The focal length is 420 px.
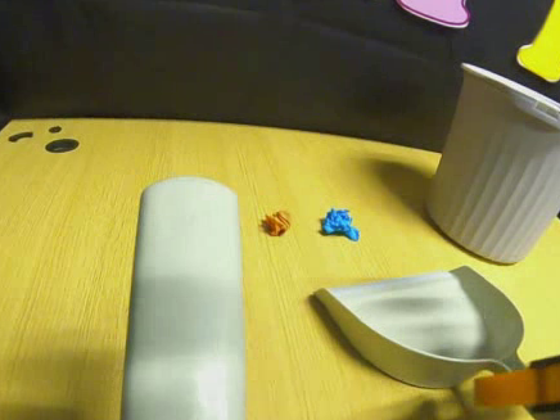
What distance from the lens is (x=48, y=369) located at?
0.868 ft

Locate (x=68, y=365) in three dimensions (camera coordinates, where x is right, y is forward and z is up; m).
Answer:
(-0.166, 0.274, -0.140)

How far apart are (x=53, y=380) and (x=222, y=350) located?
23.5 cm

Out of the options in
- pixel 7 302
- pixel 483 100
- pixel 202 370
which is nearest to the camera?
pixel 202 370

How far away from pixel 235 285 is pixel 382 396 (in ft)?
0.828

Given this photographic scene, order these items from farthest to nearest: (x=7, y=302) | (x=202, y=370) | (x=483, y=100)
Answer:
(x=483, y=100) > (x=7, y=302) > (x=202, y=370)

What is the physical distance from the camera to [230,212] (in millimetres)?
154

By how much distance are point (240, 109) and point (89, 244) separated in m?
0.422

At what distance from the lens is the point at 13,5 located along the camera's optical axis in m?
0.465

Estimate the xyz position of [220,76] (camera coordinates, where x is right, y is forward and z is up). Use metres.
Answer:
(-0.087, 0.661, 0.258)

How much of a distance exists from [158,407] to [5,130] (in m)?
0.748

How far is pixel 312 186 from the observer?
23.67 inches

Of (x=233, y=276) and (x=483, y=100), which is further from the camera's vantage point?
(x=483, y=100)

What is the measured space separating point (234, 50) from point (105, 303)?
50.1 cm

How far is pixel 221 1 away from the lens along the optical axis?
55.8 centimetres

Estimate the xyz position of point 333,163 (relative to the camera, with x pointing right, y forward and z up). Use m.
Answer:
(0.091, 0.685, 0.089)

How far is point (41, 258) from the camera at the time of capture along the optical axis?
14.62 inches

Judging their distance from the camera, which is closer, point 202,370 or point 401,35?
point 202,370

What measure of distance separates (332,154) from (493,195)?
0.311 metres

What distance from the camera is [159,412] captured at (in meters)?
0.096

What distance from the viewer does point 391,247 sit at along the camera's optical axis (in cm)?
51.2

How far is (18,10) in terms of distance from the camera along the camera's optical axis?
0.477 meters

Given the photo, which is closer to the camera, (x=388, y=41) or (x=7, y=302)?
(x=7, y=302)
